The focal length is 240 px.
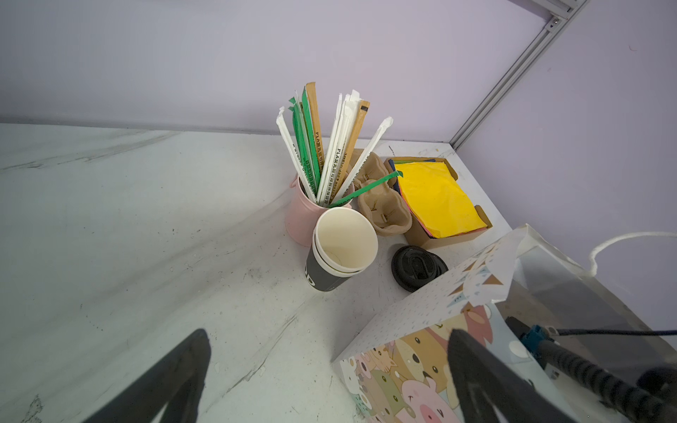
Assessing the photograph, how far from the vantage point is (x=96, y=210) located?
352mm

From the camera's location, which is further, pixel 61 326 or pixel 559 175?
pixel 559 175

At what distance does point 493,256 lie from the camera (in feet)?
0.639

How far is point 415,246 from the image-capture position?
1.579ft

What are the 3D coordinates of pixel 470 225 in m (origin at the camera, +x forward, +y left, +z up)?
(0.537, -0.311, -0.036)

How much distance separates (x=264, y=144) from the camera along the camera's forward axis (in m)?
0.539

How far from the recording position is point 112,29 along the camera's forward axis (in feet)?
1.183

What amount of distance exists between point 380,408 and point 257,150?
46.9 centimetres

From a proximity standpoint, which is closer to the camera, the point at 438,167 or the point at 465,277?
the point at 465,277

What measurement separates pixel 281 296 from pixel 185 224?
189 mm

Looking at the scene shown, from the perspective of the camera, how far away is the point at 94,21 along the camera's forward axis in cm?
34.7

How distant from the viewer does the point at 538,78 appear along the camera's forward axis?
64.5cm

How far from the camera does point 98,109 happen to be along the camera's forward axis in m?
0.437

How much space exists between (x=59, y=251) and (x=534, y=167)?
100.7 centimetres

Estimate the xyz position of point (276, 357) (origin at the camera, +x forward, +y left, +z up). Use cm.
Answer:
(32.3, 7.7, -19.0)

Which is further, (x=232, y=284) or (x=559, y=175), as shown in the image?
(x=559, y=175)

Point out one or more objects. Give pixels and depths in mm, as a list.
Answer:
- pink straw holder (299, 215): 381 mm
- bag (420, 329): 178 mm
- loose black lid (417, 268): 450 mm

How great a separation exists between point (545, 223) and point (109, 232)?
0.962 m
